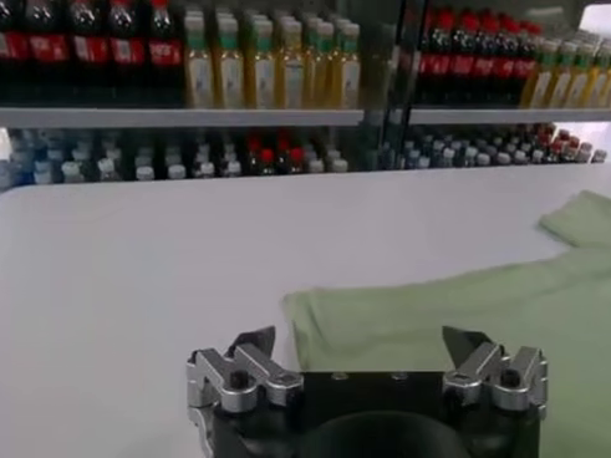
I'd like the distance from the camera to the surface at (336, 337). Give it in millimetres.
That's 313 mm.
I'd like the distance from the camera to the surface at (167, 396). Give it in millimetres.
That's 267 mm.
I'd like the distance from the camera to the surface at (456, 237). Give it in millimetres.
That's 445 mm.
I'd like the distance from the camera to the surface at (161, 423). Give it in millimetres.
That's 251 mm.
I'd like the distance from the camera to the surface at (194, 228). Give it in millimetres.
That's 428 mm.
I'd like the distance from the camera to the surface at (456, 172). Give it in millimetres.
That's 592 mm.
